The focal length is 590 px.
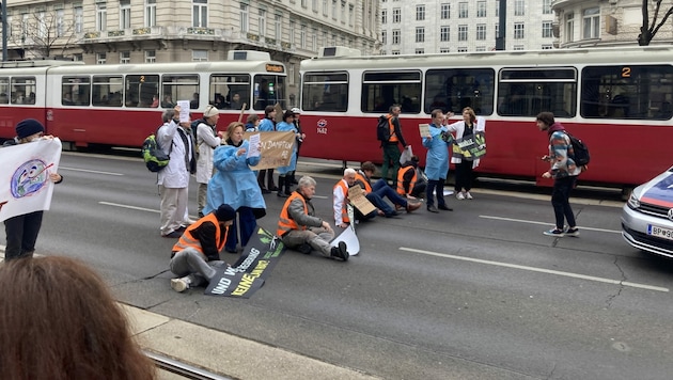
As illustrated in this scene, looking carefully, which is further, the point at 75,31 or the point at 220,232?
the point at 75,31

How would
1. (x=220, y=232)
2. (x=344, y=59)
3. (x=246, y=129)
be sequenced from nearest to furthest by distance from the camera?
(x=220, y=232), (x=246, y=129), (x=344, y=59)

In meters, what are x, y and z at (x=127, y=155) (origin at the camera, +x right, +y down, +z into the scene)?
(-7.77, -1.29, 21.95)

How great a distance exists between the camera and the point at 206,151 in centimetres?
962

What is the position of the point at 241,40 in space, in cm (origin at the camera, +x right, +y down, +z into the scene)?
(-729, -1157, 4547)

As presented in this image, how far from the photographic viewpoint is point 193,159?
9.29 meters

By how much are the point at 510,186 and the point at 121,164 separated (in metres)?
11.7

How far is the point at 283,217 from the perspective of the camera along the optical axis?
26.5 ft

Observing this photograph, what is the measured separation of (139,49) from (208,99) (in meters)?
29.2

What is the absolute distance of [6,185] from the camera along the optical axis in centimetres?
560

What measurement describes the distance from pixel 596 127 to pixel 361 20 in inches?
2441

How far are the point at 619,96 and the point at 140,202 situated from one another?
34.2ft

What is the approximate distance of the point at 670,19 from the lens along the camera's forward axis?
126 feet

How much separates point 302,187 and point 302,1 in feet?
172

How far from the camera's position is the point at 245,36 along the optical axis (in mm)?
46375

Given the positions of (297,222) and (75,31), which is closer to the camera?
(297,222)

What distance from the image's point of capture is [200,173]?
957 centimetres

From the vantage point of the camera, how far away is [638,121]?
12.7 meters

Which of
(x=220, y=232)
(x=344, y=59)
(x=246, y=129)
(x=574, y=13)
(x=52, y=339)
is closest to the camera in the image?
(x=52, y=339)

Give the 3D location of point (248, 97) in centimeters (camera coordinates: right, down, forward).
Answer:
(-282, -296, 1888)

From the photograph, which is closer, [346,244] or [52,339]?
[52,339]

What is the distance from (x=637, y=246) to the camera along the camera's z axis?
7.32m

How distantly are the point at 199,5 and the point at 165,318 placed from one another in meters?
42.8
